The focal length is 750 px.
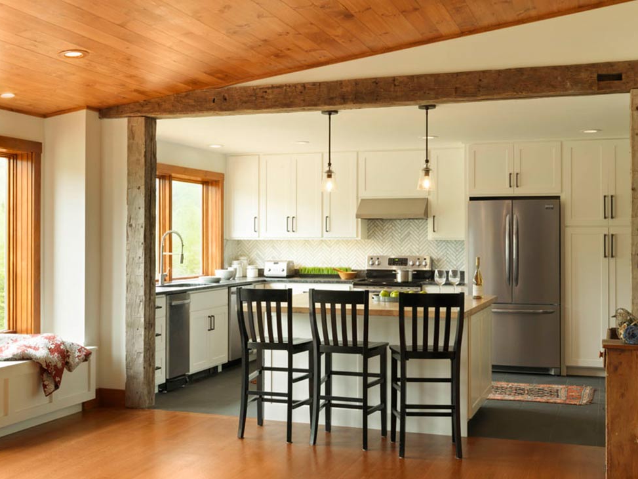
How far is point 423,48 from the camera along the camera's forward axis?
16.2 ft

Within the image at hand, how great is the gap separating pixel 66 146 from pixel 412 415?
131 inches

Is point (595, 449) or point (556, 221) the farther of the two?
point (556, 221)

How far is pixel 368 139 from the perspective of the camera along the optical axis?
7.56 metres

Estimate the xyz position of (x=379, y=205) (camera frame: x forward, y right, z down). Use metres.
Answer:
(8.24, 0.67, -0.37)

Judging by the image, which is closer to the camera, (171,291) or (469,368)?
(469,368)

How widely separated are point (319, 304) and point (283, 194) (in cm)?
357

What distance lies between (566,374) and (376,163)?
2.96m

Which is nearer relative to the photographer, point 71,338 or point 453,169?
point 71,338

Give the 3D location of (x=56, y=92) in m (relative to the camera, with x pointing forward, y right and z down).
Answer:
(5.22, -1.84, -1.02)

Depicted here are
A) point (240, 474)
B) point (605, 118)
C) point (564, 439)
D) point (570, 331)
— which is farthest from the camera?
point (570, 331)

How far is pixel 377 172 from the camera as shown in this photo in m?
8.36

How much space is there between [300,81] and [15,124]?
222 cm

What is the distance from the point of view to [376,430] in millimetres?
5237

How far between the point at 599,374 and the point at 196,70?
5037 millimetres

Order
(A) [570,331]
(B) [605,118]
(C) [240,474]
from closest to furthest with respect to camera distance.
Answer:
(C) [240,474] < (B) [605,118] < (A) [570,331]

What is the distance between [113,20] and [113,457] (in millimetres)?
2554

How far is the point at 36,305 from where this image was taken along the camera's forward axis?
5.83 meters

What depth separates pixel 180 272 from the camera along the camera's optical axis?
8117mm

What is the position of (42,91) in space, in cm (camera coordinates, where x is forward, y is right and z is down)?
(515, -191, -102)

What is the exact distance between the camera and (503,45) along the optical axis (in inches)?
189

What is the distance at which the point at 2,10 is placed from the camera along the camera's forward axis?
353 cm

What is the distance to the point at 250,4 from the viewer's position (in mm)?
3831
